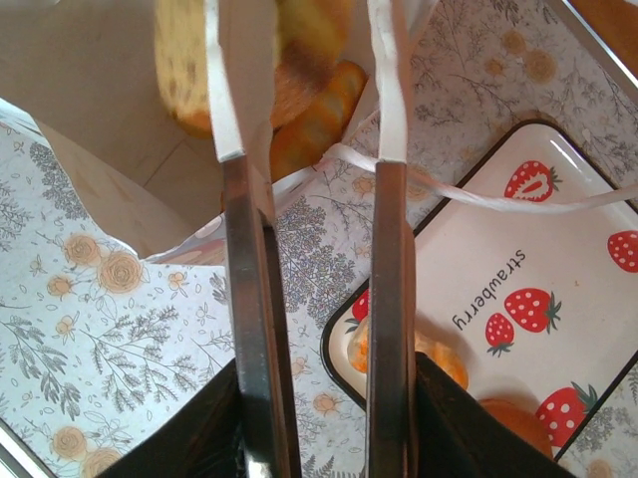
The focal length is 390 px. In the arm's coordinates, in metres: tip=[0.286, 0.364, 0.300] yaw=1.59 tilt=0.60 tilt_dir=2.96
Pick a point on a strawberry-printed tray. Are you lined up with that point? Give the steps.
Strawberry-printed tray: pixel (530, 294)
Where the gripper would land if lowered straight down: (286, 309)
Offset right in the picture ≈ 0.258 m
Offset up in the picture ≈ 0.010 m
Picture right, in the arm's axes = (cos(yaw), sin(yaw)) = (cos(1.59), sin(1.59)) = (-0.019, 1.000)
Picture up, in the arm's axes = (-sin(yaw), cos(yaw)) = (-1.000, -0.019)
Move = offset right · picture right + offset up · picture up = 0.258 · (-0.019, 1.000) + 0.010 · (-1.000, -0.019) = (-0.015, 0.258) m
Goal = tip + move = (0.286, 0.364) + (-0.015, 0.258) = (0.271, 0.622) m
Length of the move = √((-0.015)² + 0.258²) = 0.258 m
Lined up (within 0.02 m)? 0.258 ≥ 0.02, so no
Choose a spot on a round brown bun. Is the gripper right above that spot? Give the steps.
Round brown bun: pixel (521, 422)
Where the gripper would land if lowered straight down: (286, 309)
Offset right in the picture ≈ 0.215 m
Offset up in the picture ≈ -0.107 m
Picture right, in the arm's axes = (cos(yaw), sin(yaw)) = (cos(1.59), sin(1.59)) = (-0.019, 1.000)
Picture up, in the arm's axes = (-sin(yaw), cos(yaw)) = (-1.000, -0.019)
Move = offset right · picture right + offset up · picture up = 0.215 · (-0.019, 1.000) + (-0.107) · (-1.000, -0.019) = (0.103, 0.217) m
Goal = tip + move = (0.286, 0.364) + (0.103, 0.217) = (0.389, 0.581) m
Length of the move = √(0.103² + 0.217²) = 0.240 m
Lined up (within 0.02 m)? 0.240 ≥ 0.02, so no
